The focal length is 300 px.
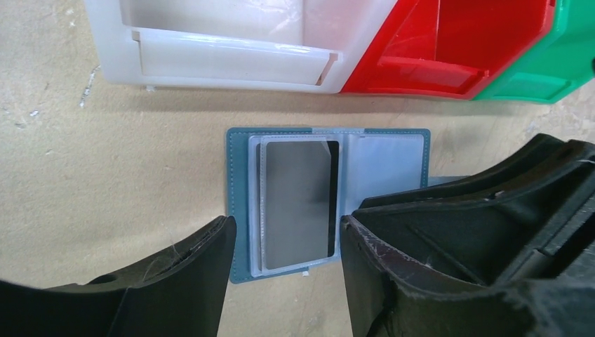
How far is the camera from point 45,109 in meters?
0.14

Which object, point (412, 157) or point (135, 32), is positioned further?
point (412, 157)

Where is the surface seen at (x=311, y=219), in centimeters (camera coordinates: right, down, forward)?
(0.6, 3.4, 21.4)

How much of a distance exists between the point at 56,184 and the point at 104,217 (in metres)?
0.03

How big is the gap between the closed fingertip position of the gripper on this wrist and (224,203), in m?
0.06

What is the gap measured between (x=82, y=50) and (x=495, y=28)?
24.9 centimetres

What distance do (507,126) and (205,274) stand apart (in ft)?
1.09

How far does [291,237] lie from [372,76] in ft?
0.39

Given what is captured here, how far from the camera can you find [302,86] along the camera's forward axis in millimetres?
167

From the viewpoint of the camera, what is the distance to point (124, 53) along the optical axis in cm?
12.0

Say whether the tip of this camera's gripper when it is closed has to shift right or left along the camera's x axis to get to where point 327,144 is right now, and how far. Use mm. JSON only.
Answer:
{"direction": "right", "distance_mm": 25}

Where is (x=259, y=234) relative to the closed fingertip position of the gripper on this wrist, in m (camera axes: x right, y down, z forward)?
(-0.021, 0.017, 0.054)

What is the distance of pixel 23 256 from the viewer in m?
0.15

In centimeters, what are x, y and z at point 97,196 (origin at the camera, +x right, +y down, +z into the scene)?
(-11.0, 1.4, 16.0)

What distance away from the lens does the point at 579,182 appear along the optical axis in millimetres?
125

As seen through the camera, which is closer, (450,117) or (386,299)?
(386,299)

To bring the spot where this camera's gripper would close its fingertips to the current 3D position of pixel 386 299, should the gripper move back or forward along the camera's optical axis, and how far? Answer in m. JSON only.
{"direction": "back", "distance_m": 0.078}

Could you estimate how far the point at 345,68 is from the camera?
162 millimetres

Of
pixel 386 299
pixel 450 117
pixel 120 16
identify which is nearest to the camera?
pixel 386 299

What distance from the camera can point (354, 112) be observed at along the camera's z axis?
22.4 cm

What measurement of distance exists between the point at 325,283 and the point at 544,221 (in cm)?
15.5

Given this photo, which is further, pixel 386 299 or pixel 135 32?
pixel 135 32

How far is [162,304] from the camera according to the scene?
0.07 metres

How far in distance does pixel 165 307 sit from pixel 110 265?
125 mm

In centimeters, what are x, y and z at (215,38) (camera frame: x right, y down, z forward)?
(-3.8, -5.8, 13.2)

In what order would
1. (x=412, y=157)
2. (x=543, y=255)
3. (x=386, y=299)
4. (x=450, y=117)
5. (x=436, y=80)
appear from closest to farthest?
(x=386, y=299), (x=543, y=255), (x=436, y=80), (x=412, y=157), (x=450, y=117)

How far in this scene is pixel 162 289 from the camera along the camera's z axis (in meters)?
0.07
